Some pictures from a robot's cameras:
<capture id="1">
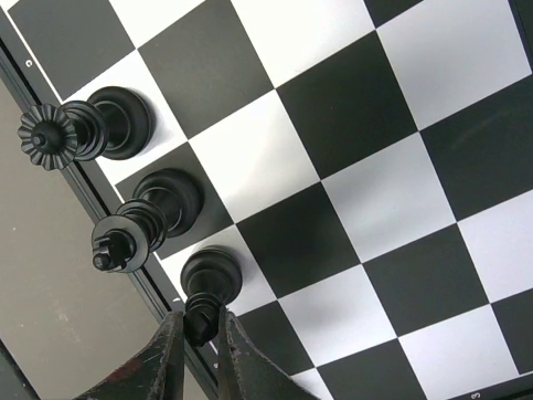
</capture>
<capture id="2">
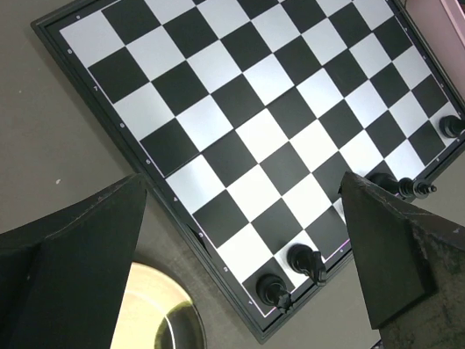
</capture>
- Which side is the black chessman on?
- Right
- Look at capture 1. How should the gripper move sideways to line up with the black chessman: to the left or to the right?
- Left
